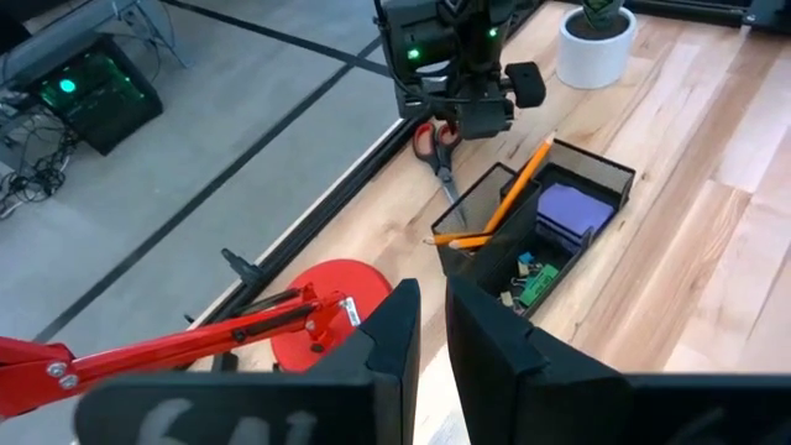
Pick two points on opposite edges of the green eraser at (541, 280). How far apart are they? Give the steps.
Physical size: about 4.9 cm
Edge pixels: (522, 302), (553, 267)
Apparent size = sqrt((553 - 522)^2 + (302 - 267)^2) = 47 px
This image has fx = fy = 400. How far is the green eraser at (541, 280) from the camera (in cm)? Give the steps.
Distance from the camera = focal length * physical size / apparent size = 400 * 4.9 / 47 = 41.7 cm
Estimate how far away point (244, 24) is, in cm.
290.5
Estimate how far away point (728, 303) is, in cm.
37.8
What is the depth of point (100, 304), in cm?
168.8
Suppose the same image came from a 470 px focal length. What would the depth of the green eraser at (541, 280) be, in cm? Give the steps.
Distance from the camera = focal length * physical size / apparent size = 470 * 4.9 / 47 = 49.0 cm
